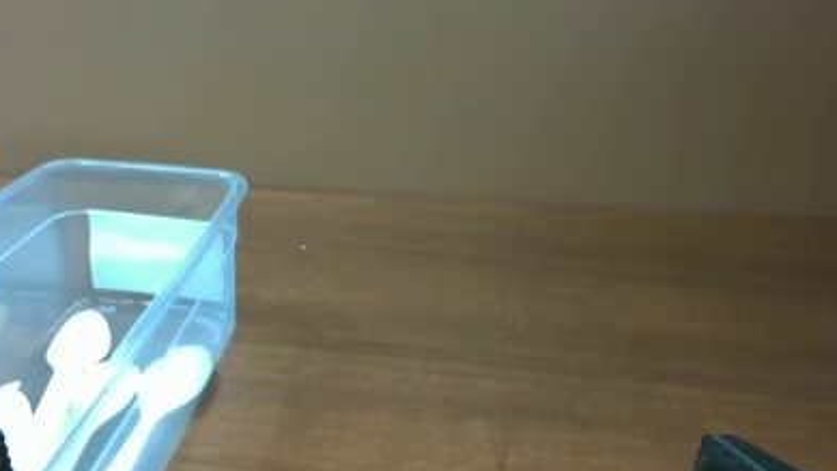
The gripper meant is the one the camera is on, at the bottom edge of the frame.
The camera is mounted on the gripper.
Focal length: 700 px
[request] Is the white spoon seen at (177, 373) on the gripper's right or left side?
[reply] Left.
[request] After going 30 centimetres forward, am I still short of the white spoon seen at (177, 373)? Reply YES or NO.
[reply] NO.
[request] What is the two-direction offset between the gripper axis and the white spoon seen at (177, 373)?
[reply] Left: 9.7 centimetres / down: 17.0 centimetres.
